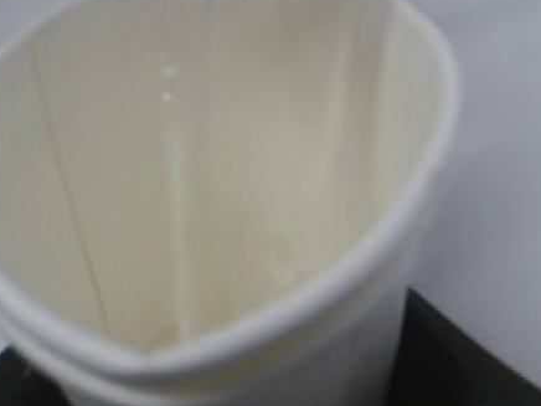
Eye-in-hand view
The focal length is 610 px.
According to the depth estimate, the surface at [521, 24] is 13.4 inches from the camera.
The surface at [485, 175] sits 9.9 inches from the camera.
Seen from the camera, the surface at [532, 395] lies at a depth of 3.2 inches.
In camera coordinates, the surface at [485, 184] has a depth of 9.7 inches.
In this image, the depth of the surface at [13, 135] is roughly 3.4 inches.
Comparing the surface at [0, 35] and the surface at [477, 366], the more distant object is the surface at [0, 35].
